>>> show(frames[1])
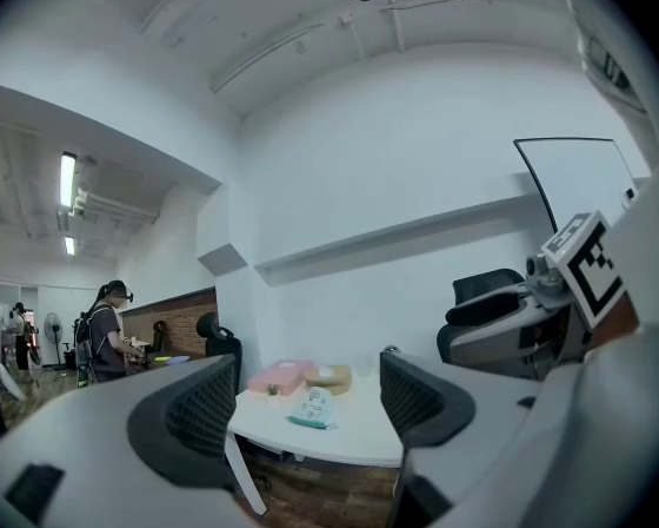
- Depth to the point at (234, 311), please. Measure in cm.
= 112.8
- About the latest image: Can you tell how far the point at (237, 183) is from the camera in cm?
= 117.5
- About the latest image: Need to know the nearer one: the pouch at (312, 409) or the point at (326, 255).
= pouch at (312, 409)
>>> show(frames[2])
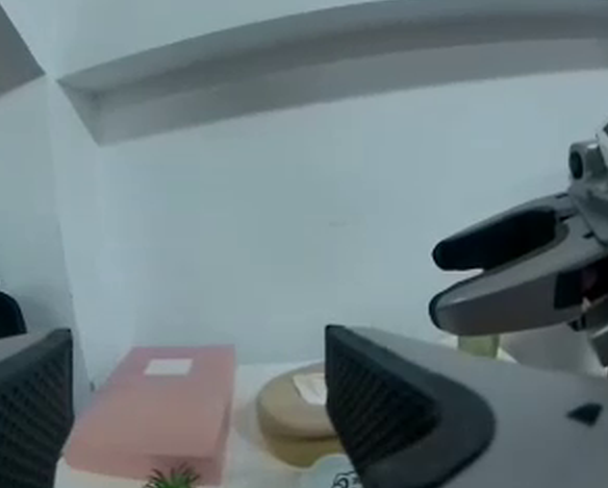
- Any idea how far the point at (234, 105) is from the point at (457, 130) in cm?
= 53.9
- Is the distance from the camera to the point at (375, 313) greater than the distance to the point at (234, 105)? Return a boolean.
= true
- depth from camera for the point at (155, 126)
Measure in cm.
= 66.9
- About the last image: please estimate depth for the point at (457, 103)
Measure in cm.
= 71.9
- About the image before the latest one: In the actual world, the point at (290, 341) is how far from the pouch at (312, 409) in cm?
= 65.6
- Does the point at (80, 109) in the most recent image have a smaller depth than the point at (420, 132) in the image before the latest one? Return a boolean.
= true
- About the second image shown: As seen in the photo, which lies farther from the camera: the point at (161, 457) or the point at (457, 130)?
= point at (457, 130)
